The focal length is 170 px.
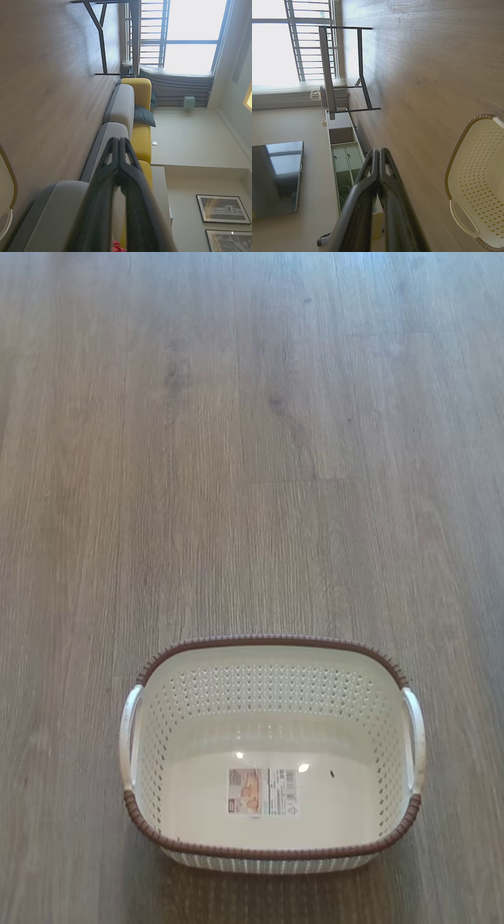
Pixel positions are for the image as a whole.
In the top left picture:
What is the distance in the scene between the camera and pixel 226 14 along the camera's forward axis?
2.891 metres

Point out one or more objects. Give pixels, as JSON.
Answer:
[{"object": "clothing", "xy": [117, 247]}]

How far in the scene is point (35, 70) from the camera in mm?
782

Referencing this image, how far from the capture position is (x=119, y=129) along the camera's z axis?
1.835m

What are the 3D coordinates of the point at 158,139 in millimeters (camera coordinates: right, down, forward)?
(565, 232, 3004)

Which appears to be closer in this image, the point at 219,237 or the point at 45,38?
the point at 45,38

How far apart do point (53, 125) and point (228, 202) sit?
2451 mm

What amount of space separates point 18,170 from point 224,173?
104.84 inches

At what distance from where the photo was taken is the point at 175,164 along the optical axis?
2.532 meters

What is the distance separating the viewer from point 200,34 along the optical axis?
3.196 metres

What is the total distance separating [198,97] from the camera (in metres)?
3.697

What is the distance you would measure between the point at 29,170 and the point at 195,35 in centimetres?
358.8

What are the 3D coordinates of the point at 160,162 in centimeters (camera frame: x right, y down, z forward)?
(51.4, 54.3, 257.2)

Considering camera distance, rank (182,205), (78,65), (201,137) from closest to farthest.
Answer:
1. (78,65)
2. (182,205)
3. (201,137)

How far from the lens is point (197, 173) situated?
8.483 ft

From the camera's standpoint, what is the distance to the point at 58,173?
1.043 metres

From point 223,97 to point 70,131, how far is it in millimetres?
3479

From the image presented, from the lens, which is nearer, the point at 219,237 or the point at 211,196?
the point at 219,237
